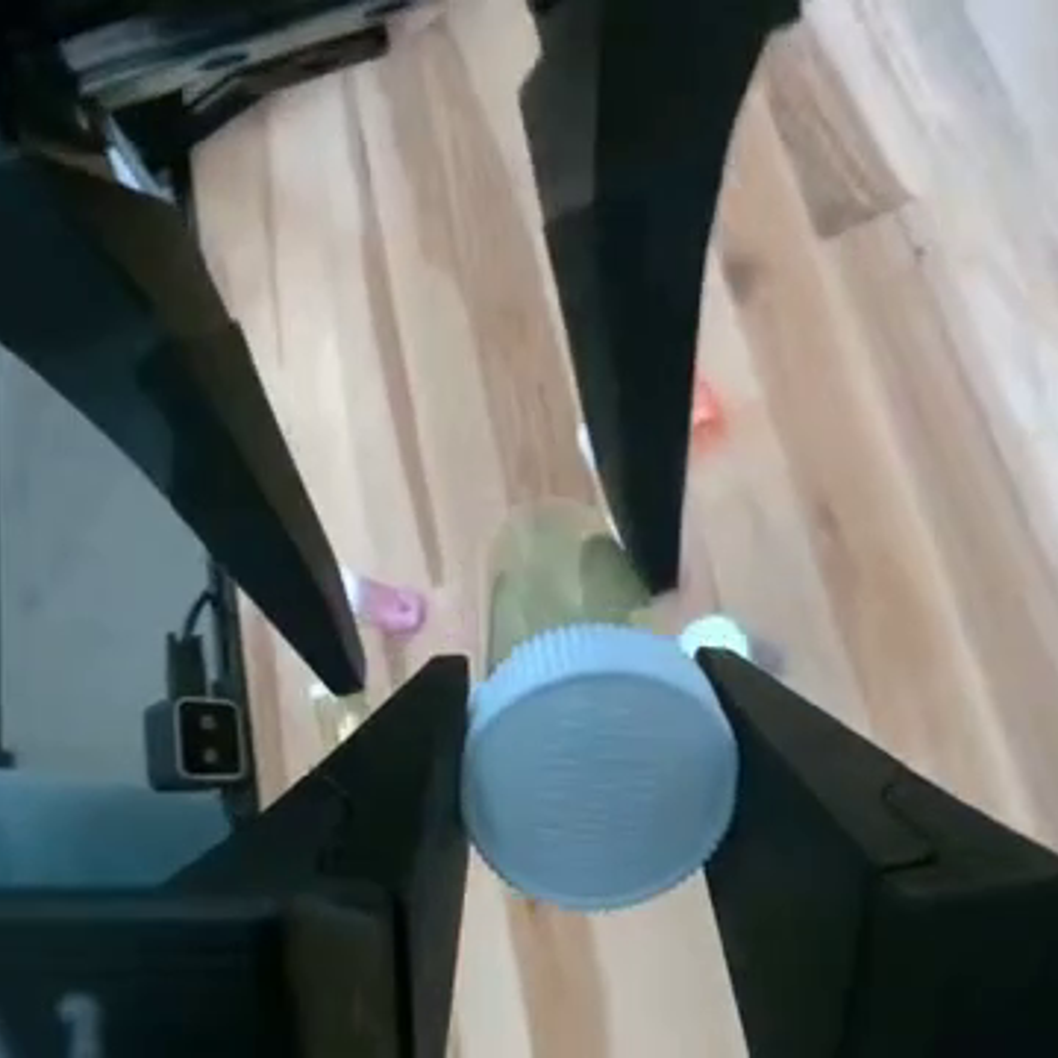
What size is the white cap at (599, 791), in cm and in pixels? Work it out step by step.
Real size ≈ 2.6 cm
Endpoints: (599, 627), (599, 909)
Apparent size = 909 - 627 = 282 px
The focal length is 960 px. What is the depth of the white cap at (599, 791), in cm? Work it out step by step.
Distance from the camera = focal length × real size / apparent size = 960 × 2.6 / 282 = 8.9 cm
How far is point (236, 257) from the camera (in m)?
0.641
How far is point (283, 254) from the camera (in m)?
0.615
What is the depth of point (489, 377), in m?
0.505
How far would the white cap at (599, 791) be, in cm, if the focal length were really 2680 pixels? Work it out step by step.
Distance from the camera = focal length × real size / apparent size = 2680 × 2.6 / 282 = 24.7 cm
